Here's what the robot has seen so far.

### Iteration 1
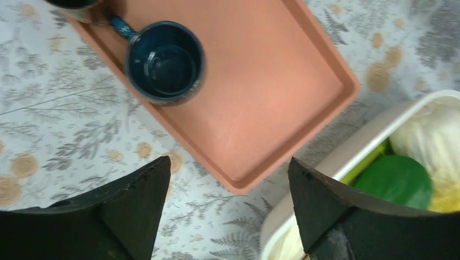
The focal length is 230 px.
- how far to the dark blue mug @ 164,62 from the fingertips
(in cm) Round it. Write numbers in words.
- Nineteen centimetres

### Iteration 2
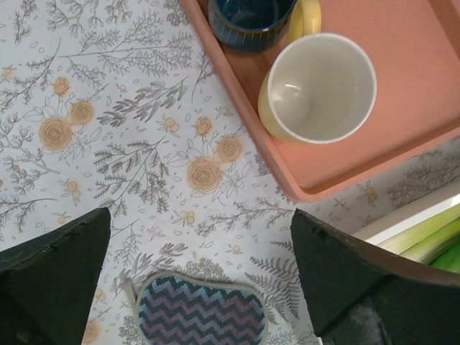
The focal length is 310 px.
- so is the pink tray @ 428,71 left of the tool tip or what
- No

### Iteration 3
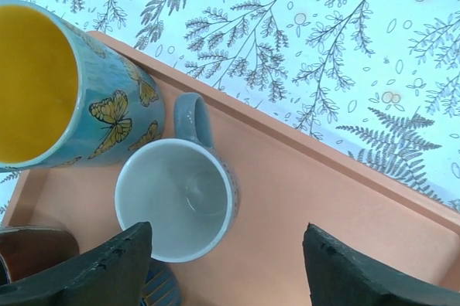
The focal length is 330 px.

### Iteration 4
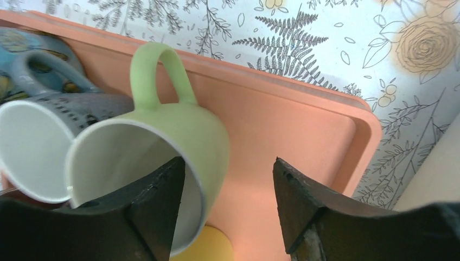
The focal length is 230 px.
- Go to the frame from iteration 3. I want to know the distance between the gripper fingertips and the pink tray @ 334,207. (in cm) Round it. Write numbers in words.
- Thirteen centimetres
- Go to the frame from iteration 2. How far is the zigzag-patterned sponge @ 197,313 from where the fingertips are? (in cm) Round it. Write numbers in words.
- Twenty-four centimetres
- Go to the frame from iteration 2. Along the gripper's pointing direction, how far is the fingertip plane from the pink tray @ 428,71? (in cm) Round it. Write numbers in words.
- Twenty-one centimetres
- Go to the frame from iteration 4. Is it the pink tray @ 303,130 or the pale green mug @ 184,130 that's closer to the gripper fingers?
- The pale green mug
